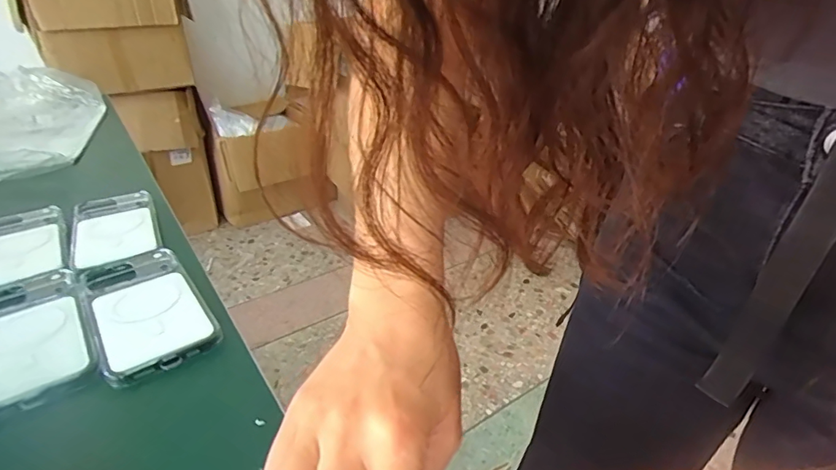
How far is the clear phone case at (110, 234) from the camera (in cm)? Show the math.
Endpoints: (71, 243), (158, 225)
Actual size ≈ 9.5 cm
Size in pixels = sqrt((158 - 71)^2 + (243 - 225)^2) = 89 px
Focal length ≈ 480 px
Distance from the camera = focal length * actual size / size in pixels = 480 * 9.5 / 89 = 51.2 cm
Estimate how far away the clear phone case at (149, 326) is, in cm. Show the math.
Endpoints: (100, 362), (220, 327)
Actual size ≈ 10.4 cm
Size in pixels = sqrt((220 - 100)^2 + (362 - 327)^2) = 125 px
Distance from the camera = focal length * actual size / size in pixels = 480 * 10.4 / 125 = 39.9 cm
